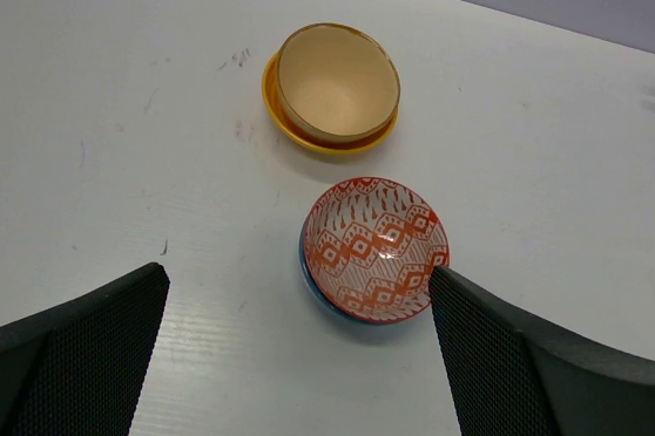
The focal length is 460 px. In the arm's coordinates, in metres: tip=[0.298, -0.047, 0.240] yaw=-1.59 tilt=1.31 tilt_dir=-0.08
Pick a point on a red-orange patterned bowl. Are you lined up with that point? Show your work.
Red-orange patterned bowl: at (377, 243)
Where the gripper would land if lowered straight down: (239, 362)
Gap right in the image ~ 0.110 m
Gap up in the image ~ 0.103 m
Image right, in the arm's axes = (cos(yaw), sin(yaw)) = (cos(-1.59), sin(-1.59)) = (-0.019, -1.000)
Image up, in the arm's axes = (-sin(yaw), cos(yaw)) = (1.000, -0.019)
Move = gap right * image right + gap up * image up = 0.110 * (-0.019, -1.000) + 0.103 * (1.000, -0.019) = (0.101, -0.112) m
Goal = tip + move = (0.298, -0.047) + (0.101, -0.112) = (0.399, -0.159) m
Length of the move = sqrt(0.101**2 + (-0.112)**2) = 0.151 m
Lined up (within 0.02 m)? 0.151 >= 0.02, so no
